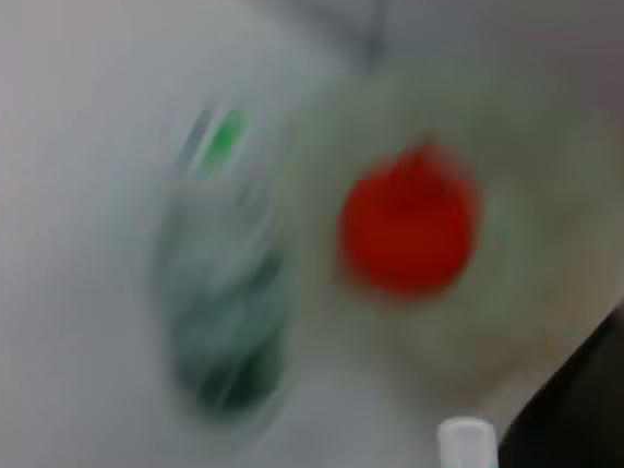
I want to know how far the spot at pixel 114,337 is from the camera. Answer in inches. Approximately 14.6 in.
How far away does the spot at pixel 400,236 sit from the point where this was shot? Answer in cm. Approximately 38.9 cm.
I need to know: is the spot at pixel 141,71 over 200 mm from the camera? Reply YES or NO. YES.
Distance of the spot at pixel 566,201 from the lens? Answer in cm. Approximately 41.7 cm.
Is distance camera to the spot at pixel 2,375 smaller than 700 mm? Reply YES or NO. YES.
